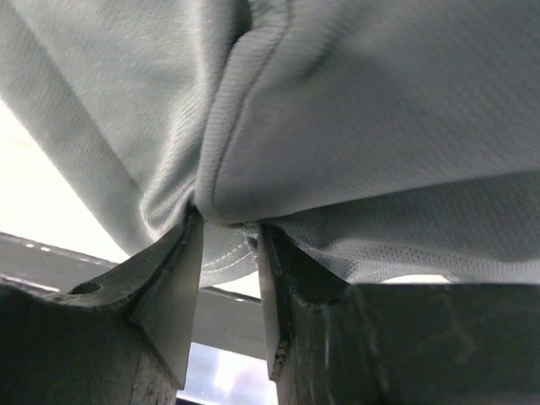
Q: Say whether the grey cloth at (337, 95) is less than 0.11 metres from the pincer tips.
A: yes
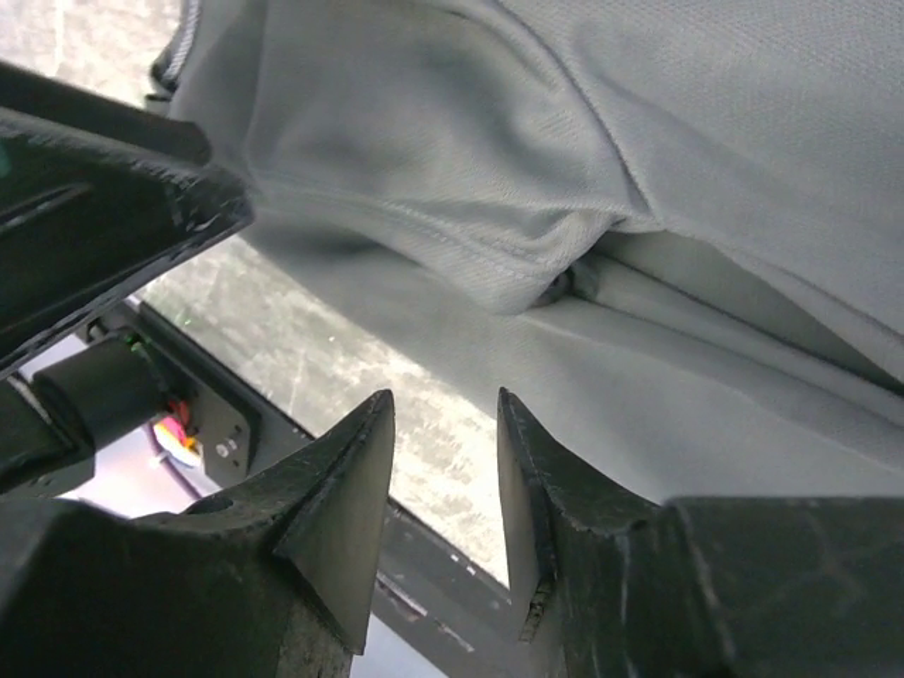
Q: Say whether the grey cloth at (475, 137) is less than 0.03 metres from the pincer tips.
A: no
